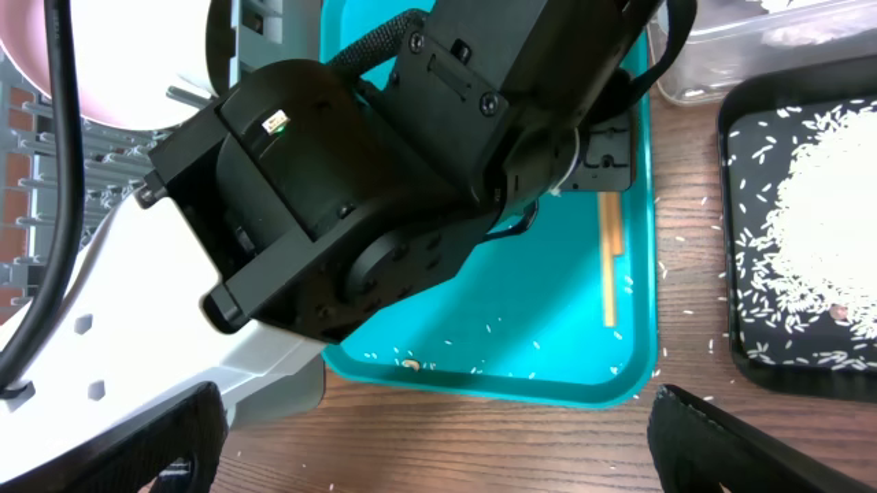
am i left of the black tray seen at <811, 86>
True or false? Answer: true
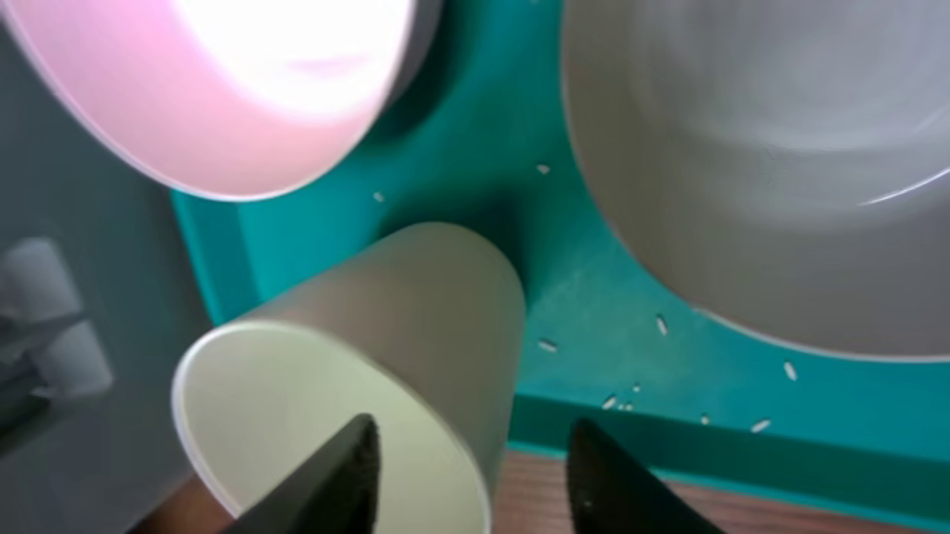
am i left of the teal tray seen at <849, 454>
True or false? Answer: true
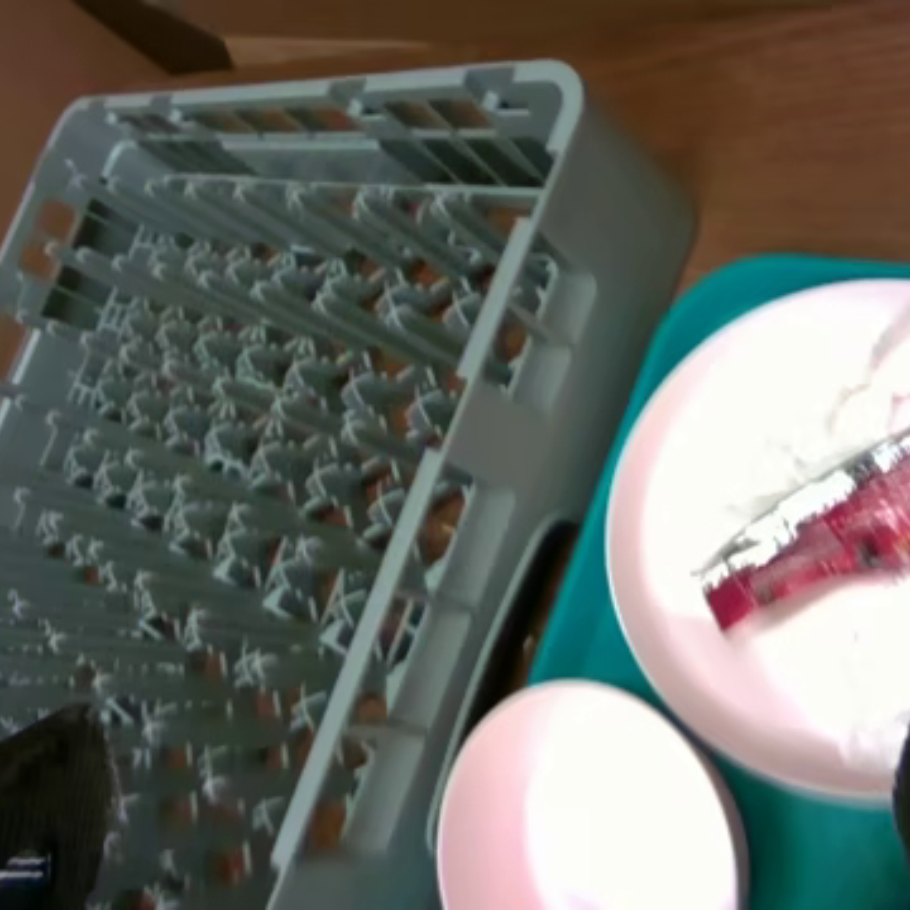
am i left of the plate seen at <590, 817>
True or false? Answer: true
